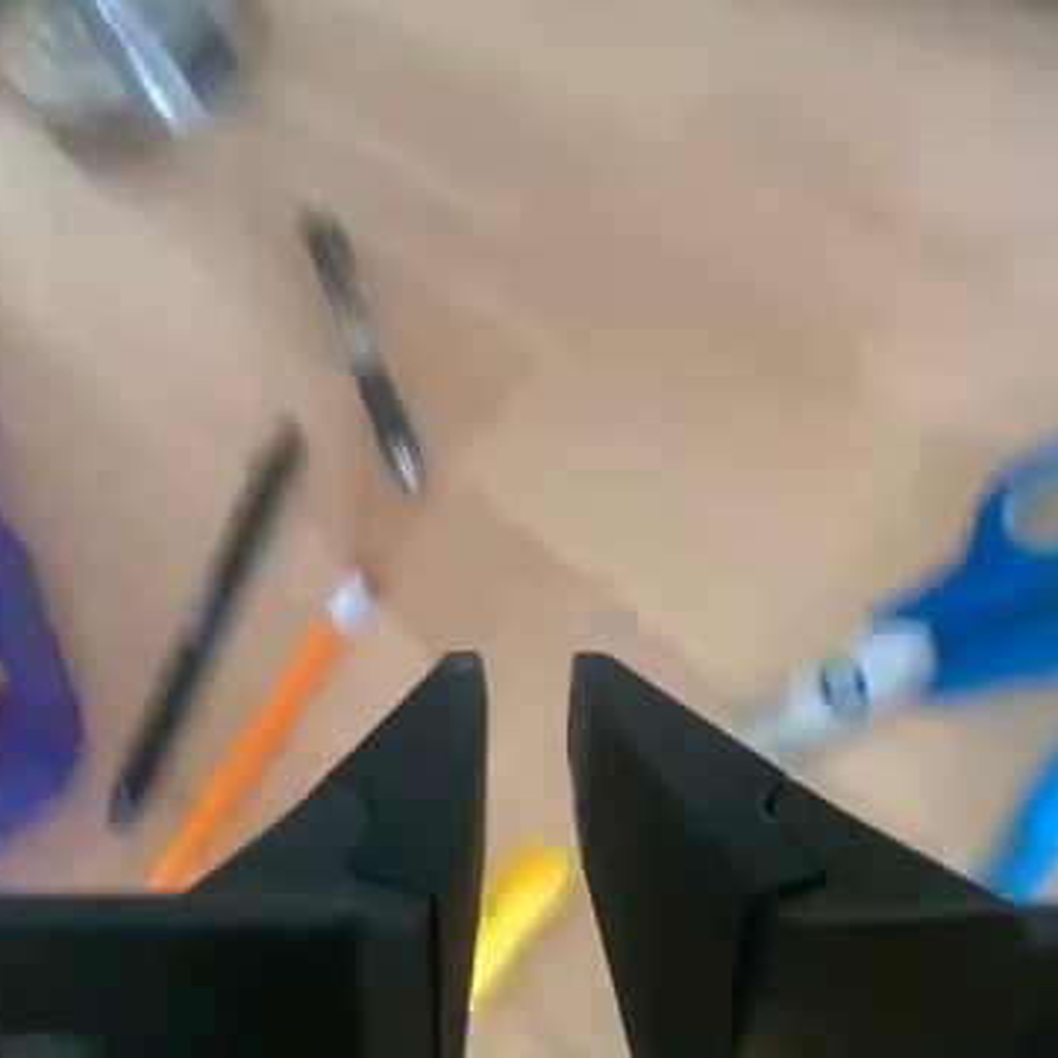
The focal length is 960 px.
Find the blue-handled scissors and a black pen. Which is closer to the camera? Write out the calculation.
Blue-handled scissors: at (1033, 612), depth ≈ 22.4 cm
Black pen: at (245, 539), depth ≈ 32.7 cm
Comparison: 22.4 < 32.7
Closer to the camera: blue-handled scissors
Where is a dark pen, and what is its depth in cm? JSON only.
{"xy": [327, 245], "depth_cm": 36.4}
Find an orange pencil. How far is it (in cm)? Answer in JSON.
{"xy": [321, 648], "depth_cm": 29.4}
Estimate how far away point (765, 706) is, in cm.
24.1
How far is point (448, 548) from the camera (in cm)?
29.5
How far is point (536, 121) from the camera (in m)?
0.358
